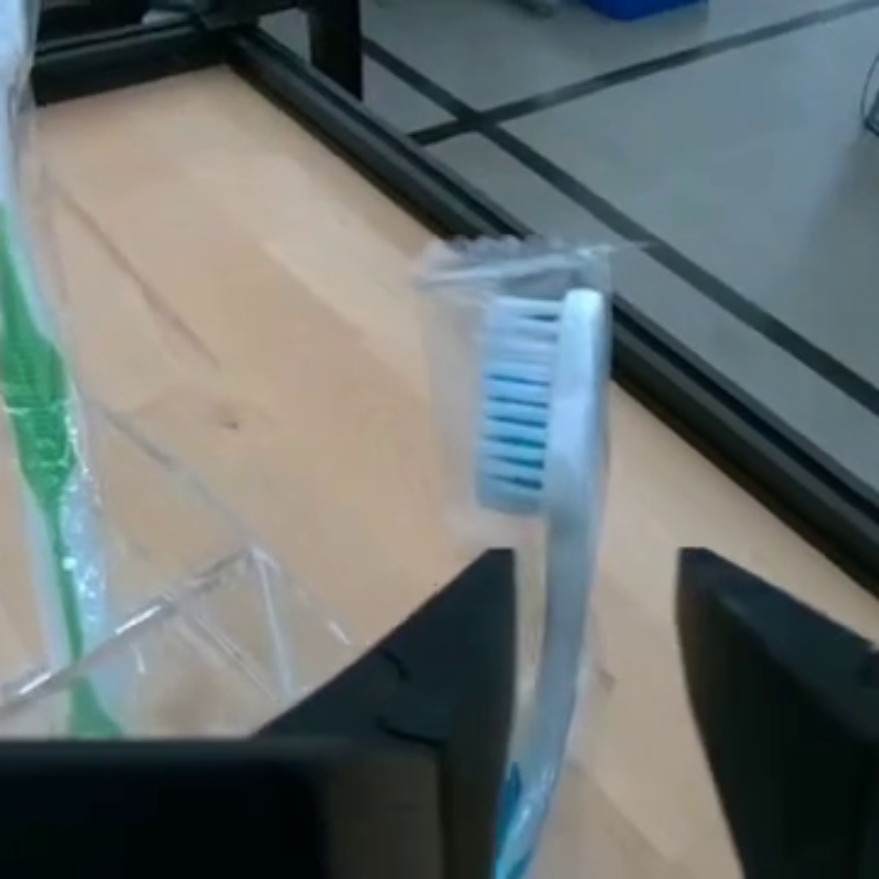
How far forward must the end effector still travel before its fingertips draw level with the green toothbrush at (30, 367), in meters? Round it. About 0.05 m along the axis.
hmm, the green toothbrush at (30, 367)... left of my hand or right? It's left for the green toothbrush at (30, 367).
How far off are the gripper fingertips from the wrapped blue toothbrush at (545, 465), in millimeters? Approximately 22 mm.
